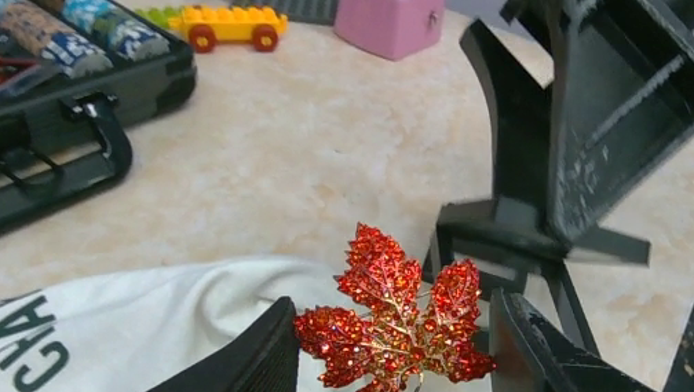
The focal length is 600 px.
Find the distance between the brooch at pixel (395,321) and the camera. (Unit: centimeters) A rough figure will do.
14
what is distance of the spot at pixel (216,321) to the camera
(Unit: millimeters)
285
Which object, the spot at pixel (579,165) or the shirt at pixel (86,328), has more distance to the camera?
shirt at pixel (86,328)
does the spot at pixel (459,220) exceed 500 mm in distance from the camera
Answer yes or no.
No
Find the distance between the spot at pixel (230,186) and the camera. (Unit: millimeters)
467
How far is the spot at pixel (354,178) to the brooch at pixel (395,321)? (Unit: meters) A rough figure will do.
0.35
